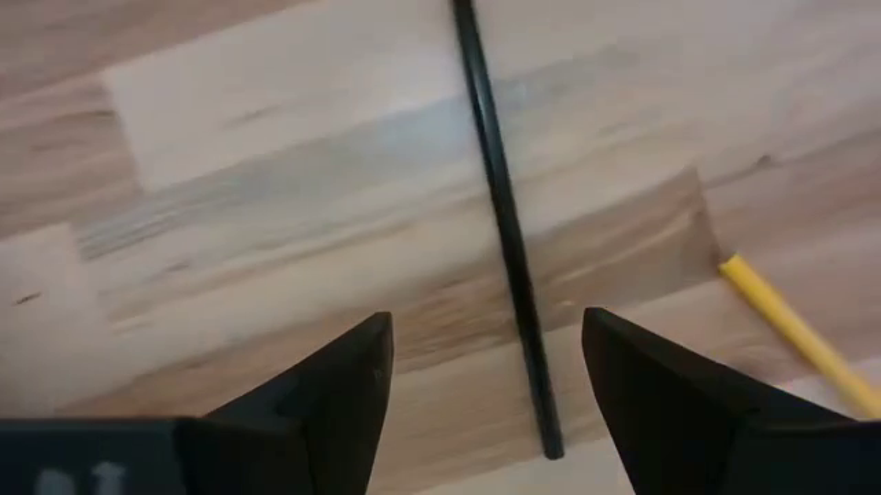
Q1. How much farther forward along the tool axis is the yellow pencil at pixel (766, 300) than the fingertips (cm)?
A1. I'd say 4.0 cm.

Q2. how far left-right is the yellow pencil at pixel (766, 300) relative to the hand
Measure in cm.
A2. Looks like 10.0 cm to the right.

